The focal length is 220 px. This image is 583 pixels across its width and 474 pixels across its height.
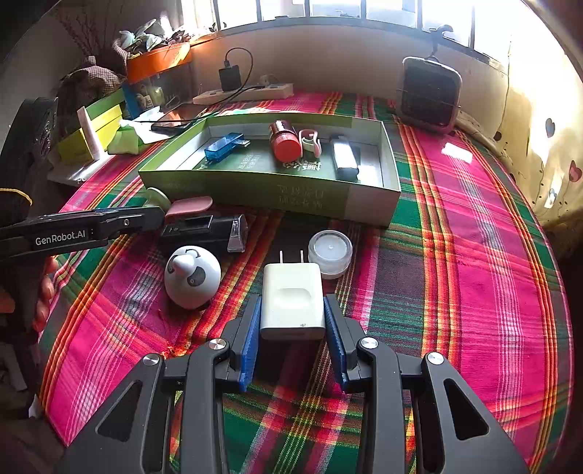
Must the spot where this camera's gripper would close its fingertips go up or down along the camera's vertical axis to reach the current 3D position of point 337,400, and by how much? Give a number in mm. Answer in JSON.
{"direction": "down", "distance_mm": 44}

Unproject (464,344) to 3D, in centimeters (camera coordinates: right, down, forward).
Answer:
(11.1, 6.4, 10.0)

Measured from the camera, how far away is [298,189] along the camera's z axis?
0.525 feet

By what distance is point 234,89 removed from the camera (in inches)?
17.97

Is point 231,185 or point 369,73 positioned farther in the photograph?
point 369,73

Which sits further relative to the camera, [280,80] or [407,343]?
[280,80]

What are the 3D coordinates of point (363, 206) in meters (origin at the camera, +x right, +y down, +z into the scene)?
(0.054, -0.028, 0.157)

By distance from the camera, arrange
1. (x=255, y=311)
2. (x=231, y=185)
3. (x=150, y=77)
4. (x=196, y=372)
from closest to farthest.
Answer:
(x=196, y=372), (x=255, y=311), (x=231, y=185), (x=150, y=77)

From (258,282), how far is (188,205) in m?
0.09

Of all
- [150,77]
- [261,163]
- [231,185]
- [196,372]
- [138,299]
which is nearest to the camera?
[196,372]

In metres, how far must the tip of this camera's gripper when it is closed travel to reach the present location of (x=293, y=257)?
0.04

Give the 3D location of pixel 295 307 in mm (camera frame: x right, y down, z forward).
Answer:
(3, 31, 109)

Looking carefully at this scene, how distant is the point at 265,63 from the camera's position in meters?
0.47

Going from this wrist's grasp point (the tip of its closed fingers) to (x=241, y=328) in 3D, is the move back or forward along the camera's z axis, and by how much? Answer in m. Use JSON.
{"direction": "back", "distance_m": 0.040}

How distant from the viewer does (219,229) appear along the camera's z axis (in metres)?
0.15

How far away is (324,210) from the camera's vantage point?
0.557 ft

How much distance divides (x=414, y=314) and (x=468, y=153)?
0.33 m

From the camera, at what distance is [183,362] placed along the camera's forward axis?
71 mm

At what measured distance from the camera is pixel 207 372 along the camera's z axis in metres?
0.06

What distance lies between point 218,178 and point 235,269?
0.08 meters

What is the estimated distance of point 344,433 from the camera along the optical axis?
0.08 metres

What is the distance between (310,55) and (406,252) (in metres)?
0.56

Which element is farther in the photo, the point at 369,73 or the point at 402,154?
the point at 369,73

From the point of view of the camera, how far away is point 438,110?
271 millimetres

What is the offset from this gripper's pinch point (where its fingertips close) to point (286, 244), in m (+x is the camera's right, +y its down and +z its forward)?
(-0.003, -0.037, 0.032)

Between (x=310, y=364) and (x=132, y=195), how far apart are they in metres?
0.27

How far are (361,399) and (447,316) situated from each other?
7.7 centimetres
